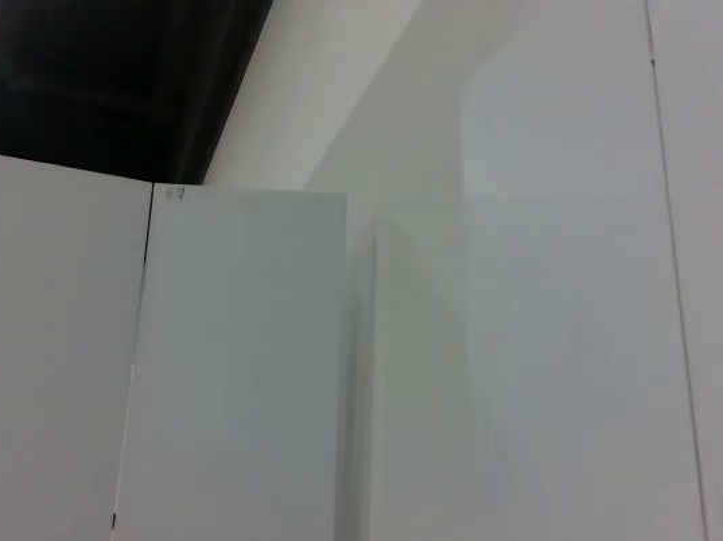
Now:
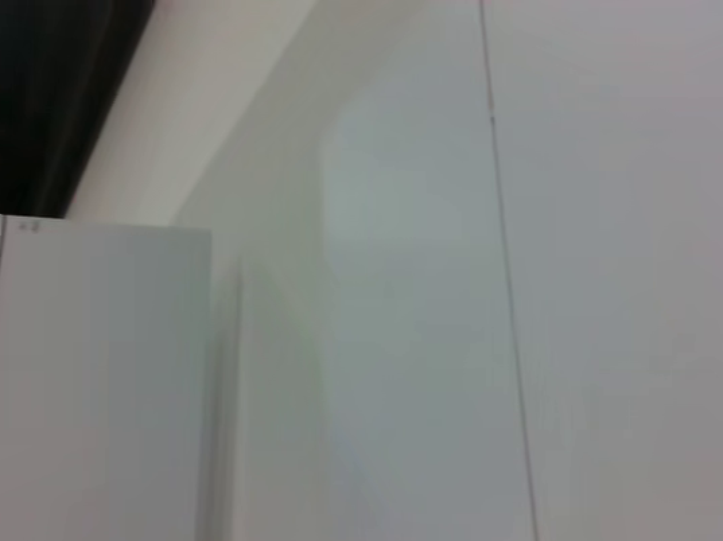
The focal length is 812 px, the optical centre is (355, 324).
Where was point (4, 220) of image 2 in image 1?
[152, 187]
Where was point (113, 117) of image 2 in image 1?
[246, 87]
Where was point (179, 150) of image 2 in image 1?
[312, 115]
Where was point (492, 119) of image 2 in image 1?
[651, 62]
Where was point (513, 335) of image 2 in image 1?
[676, 292]
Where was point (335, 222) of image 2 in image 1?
[475, 180]
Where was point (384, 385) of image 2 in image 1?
[529, 346]
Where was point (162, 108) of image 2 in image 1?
[294, 74]
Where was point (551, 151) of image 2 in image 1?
[721, 92]
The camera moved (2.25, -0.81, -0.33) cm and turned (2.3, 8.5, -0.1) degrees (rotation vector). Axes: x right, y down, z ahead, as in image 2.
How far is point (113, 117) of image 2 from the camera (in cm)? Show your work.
In image 1: (246, 87)
Lens distortion: small
With the camera's turn undone = (246, 87) rotated by (-2.3, -8.5, 0.1) degrees = (122, 115)
Parallax in x = 122 - 113 = 9 px, too small to triangulate
Depth ≈ 255.9 cm
